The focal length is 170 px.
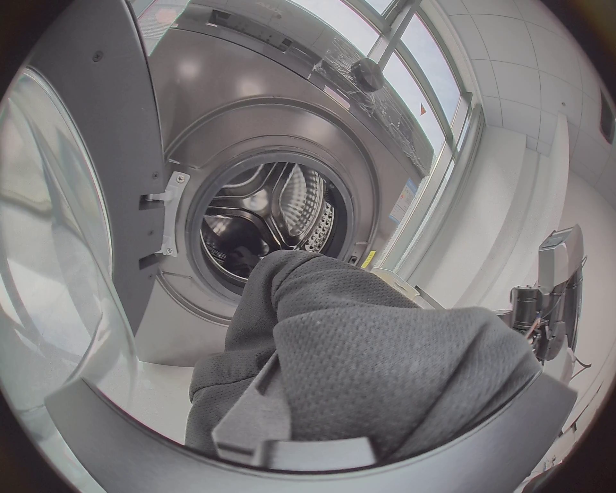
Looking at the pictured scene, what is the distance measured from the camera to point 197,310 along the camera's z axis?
0.285 m

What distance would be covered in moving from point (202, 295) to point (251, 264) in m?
0.151

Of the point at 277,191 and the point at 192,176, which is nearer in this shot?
the point at 192,176

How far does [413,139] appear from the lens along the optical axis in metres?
0.291

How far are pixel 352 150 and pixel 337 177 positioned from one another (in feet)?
0.192

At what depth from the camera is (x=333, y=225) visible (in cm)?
39.4

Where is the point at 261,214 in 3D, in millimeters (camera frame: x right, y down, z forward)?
(-153, -106, 543)

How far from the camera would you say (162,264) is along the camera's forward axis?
22.2 cm

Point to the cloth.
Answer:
(372, 359)

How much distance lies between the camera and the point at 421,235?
1839mm

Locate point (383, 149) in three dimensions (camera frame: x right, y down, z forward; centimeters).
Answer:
(14.7, -18.8, 28.1)

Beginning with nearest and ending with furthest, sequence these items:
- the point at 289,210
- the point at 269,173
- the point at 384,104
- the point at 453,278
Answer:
the point at 384,104
the point at 269,173
the point at 289,210
the point at 453,278

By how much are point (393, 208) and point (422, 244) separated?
1.879m

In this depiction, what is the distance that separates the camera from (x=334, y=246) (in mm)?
392

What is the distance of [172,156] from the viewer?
16.2cm

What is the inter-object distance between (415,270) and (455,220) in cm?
85.5

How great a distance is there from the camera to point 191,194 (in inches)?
7.77

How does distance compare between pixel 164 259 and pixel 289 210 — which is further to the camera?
pixel 289 210
